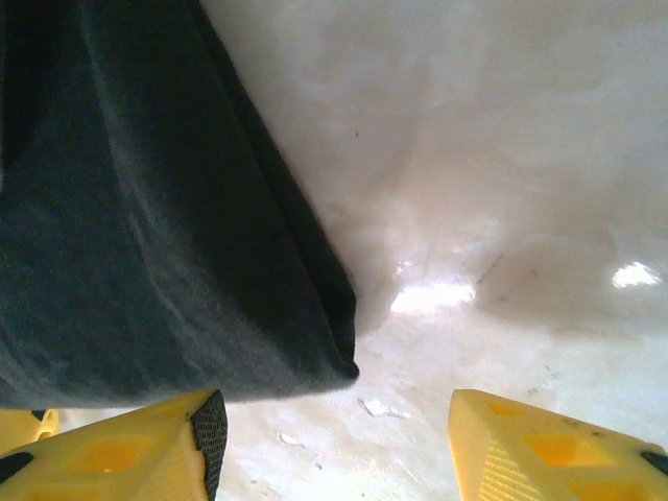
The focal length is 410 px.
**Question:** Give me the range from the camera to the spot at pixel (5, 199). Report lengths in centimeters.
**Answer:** 14.5 centimeters from the camera.

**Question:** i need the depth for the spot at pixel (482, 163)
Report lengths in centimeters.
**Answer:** Around 8.8 centimeters.

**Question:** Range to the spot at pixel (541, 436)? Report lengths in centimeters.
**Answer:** About 7.0 centimeters.

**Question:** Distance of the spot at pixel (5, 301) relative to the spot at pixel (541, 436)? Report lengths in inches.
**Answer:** About 7.4 inches, straight-line.

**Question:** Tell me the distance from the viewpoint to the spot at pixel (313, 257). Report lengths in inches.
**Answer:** Close to 4.5 inches.

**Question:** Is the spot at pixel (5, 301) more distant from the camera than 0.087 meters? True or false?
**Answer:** true

